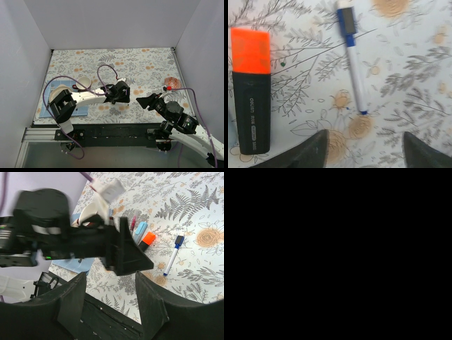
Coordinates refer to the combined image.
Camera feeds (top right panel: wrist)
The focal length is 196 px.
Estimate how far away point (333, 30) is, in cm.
18.2
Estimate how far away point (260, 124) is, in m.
0.167
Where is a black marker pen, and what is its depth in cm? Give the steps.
Position in the image: (251, 115)
Edges: (250, 29), (252, 154)
Apparent size = √((252 - 250)² + (154 - 29)²) = 125 px
Physical size ≈ 10.5 cm
Distance from the camera = focal length · physical size / apparent size = 196 · 10.5 / 125 = 16.5 cm
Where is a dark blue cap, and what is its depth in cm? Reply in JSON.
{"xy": [345, 21], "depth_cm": 17.2}
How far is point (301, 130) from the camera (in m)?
0.196
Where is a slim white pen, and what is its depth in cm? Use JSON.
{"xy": [355, 80], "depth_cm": 20.3}
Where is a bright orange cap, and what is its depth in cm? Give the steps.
Position in the image: (250, 50)
Edges: (250, 28), (250, 73)
Apparent size = 73 - 28 = 45 px
Physical size ≈ 3.3 cm
Distance from the camera = focal length · physical size / apparent size = 196 · 3.3 / 45 = 14.4 cm
